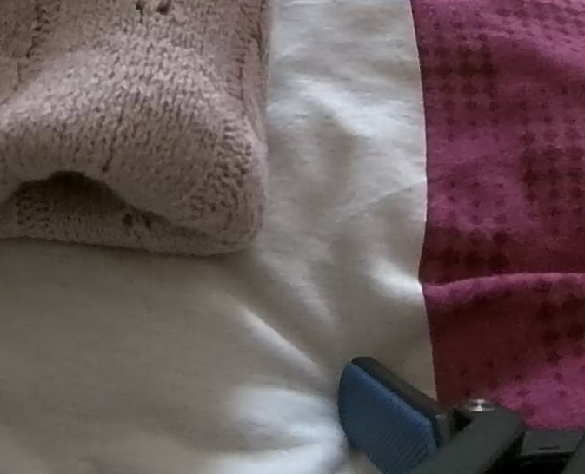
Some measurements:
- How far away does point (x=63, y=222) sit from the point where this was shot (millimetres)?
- The distance from the camera to point (x=63, y=222) comes out to 153 mm.
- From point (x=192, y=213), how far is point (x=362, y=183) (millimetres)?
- Point (x=192, y=213) and point (x=362, y=183) sit about 48 mm from each other.
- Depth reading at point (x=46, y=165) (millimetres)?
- Measured from the camera, point (x=46, y=165) is 123 mm away.
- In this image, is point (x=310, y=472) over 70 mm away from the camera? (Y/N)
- Y.
